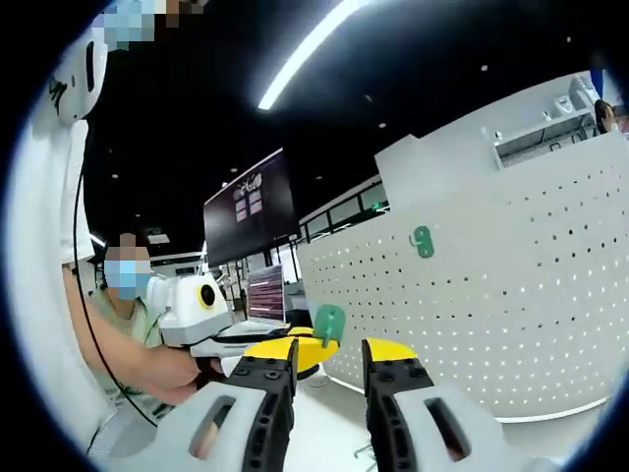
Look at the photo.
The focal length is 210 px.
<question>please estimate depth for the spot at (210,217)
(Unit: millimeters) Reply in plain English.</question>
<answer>The spot at (210,217) has a depth from the camera of 927 millimeters.</answer>
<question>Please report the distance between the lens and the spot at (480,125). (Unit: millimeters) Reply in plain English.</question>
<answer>The camera sees the spot at (480,125) at a depth of 1792 millimeters.</answer>
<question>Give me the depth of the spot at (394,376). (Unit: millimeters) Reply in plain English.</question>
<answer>The distance from the camera to the spot at (394,376) is 68 millimeters.</answer>
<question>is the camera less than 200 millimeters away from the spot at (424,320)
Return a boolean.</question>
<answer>false</answer>
